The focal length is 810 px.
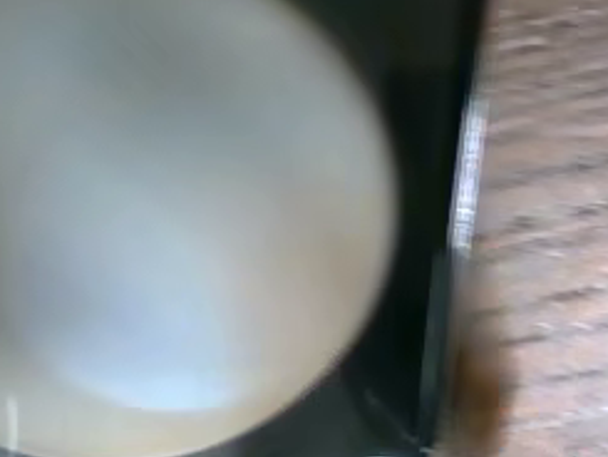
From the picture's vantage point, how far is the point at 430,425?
0.342ft

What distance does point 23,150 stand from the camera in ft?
0.252

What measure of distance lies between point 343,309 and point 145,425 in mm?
26

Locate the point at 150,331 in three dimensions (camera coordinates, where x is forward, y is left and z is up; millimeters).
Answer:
(87, 17, -11)

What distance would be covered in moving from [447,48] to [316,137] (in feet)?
0.052

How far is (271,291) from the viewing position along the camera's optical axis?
0.289 ft

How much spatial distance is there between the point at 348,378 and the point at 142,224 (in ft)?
0.106

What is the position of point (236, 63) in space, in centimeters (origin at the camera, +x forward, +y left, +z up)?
(7.8, 0.7, 1.6)

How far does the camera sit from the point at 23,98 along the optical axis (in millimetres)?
75

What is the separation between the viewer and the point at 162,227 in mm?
82

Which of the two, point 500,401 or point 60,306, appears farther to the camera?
point 500,401

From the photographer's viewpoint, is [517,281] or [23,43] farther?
[517,281]

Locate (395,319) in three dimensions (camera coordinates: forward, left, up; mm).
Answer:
(95, -10, -10)

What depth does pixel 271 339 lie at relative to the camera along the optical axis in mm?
91

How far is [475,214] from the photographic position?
0.093 metres

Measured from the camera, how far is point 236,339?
0.090m

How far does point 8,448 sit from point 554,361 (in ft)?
0.219

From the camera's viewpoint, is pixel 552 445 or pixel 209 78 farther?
pixel 552 445

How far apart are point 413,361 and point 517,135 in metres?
0.029

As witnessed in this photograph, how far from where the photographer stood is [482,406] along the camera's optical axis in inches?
4.12
